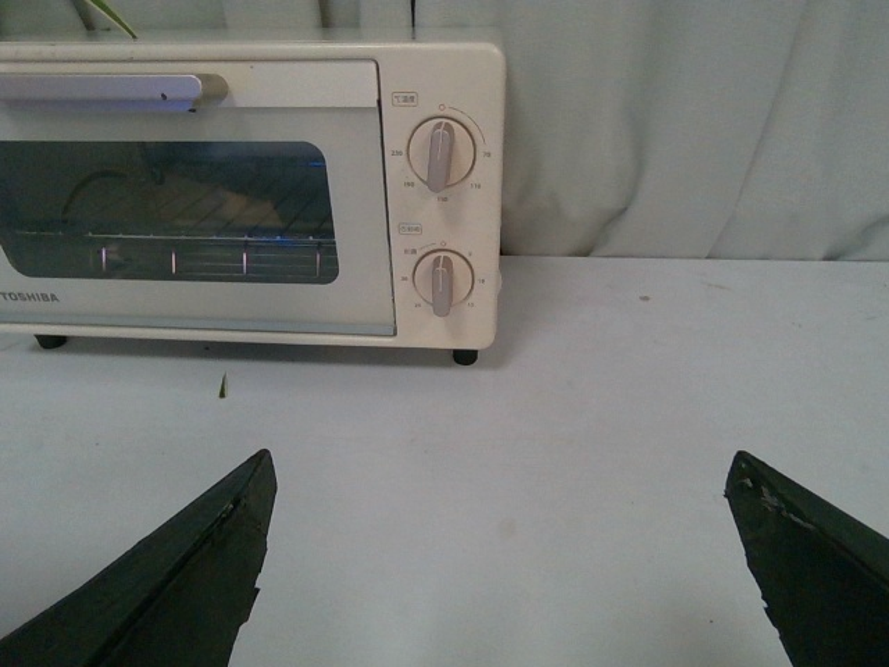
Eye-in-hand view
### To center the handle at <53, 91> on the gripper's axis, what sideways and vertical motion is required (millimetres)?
left: 210 millimeters, up: 40 millimeters

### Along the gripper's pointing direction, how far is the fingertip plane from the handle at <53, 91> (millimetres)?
230 millimeters

